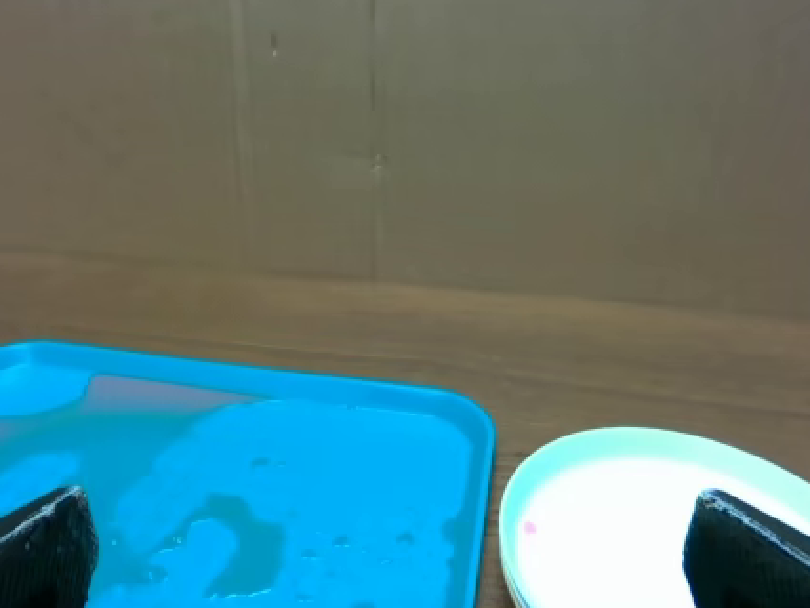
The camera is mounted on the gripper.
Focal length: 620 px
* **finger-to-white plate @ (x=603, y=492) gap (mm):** 292
